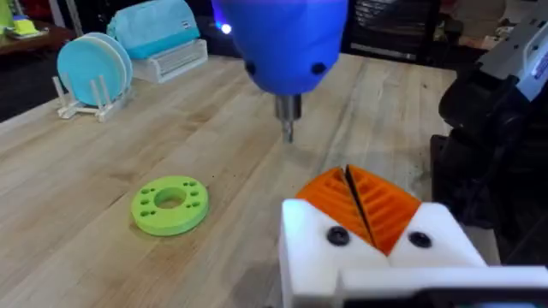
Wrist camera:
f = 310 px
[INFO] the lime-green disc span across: 89 mm
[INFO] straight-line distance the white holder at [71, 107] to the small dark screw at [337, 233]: 610 mm
